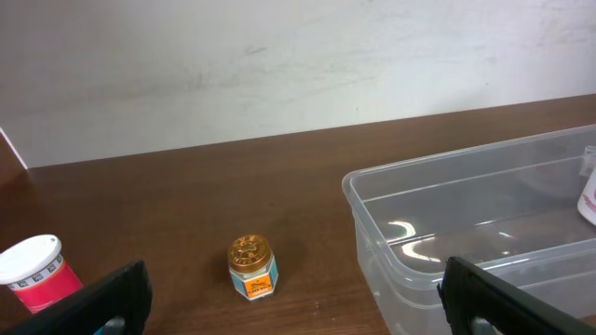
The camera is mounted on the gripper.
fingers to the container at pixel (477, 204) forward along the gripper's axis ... 20.3 centimetres.
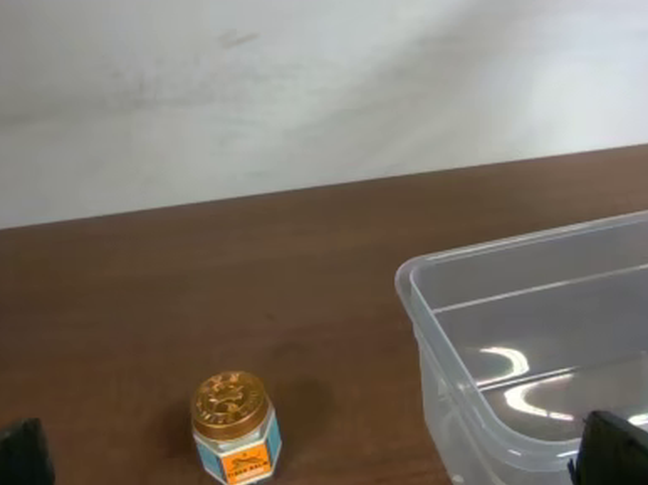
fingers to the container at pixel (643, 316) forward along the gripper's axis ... 20.3 centimetres.
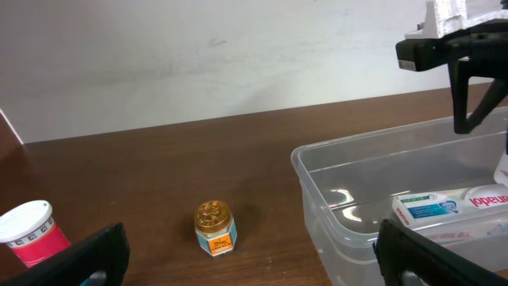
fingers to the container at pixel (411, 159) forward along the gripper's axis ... 20.3 centimetres.
